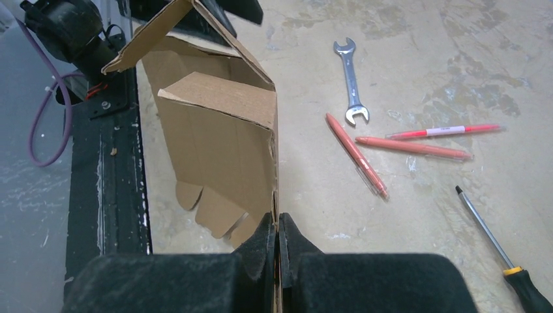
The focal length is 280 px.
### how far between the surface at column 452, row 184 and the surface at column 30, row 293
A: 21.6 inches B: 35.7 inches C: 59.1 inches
A

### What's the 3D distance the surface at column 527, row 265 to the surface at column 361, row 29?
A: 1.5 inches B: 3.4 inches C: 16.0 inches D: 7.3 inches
C

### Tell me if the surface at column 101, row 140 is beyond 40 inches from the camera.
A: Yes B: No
B

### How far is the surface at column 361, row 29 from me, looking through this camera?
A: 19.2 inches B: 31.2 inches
A

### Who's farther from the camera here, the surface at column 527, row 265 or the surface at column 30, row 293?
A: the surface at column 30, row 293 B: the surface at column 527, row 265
A

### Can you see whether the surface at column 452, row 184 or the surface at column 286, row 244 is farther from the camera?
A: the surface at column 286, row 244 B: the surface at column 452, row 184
B

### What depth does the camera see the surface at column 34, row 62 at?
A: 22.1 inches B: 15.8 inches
A

